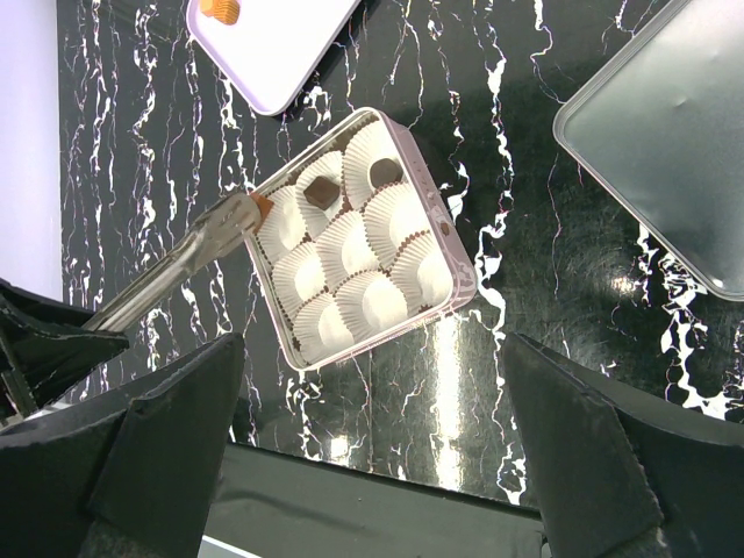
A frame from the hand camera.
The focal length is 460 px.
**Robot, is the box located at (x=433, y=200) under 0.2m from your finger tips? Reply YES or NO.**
NO.

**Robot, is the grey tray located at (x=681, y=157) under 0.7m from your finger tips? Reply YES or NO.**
YES.

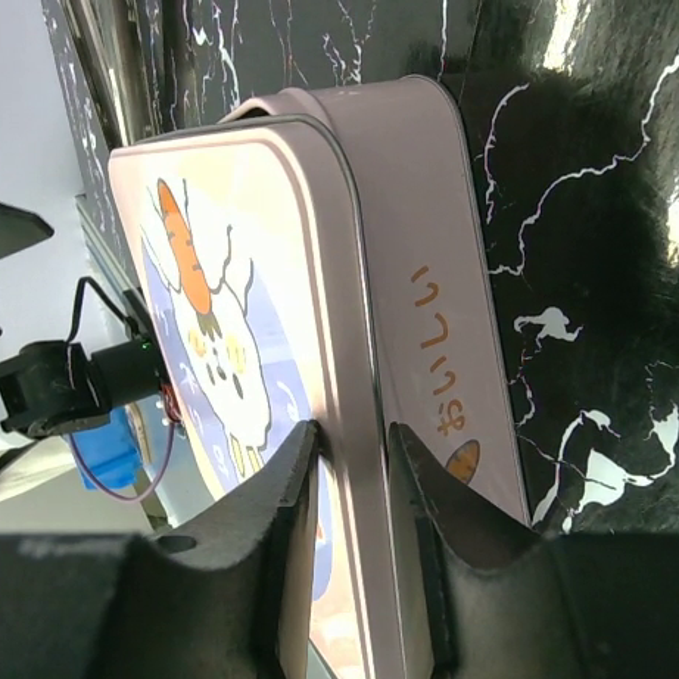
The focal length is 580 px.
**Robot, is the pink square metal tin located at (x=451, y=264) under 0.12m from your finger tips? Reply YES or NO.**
YES.

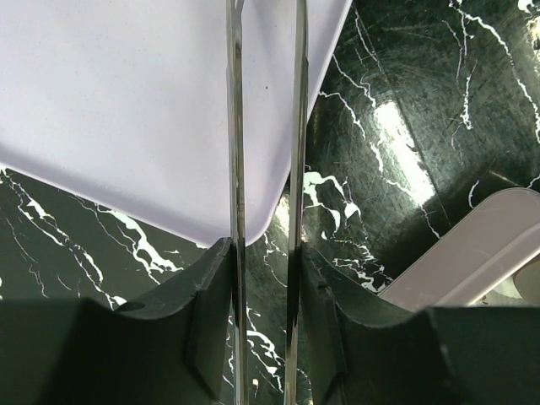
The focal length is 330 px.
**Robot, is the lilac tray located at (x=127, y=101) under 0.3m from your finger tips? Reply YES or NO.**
YES.

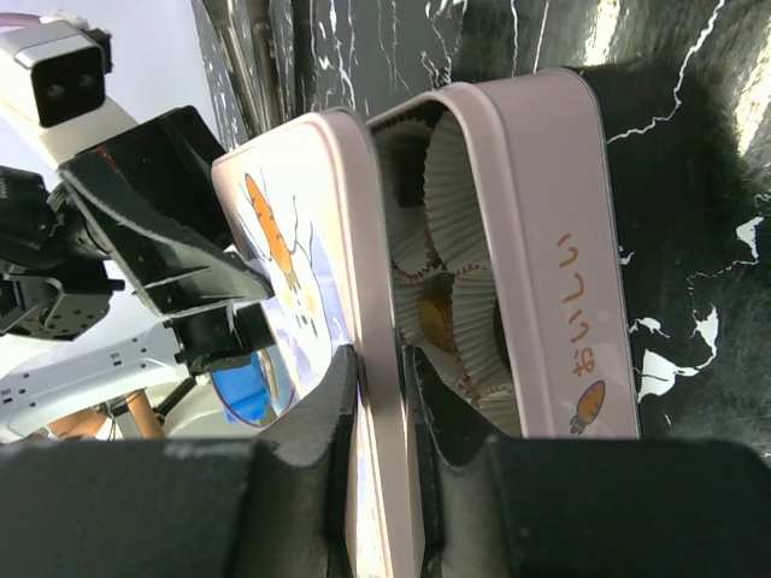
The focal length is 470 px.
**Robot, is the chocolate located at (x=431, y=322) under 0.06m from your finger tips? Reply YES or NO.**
NO.

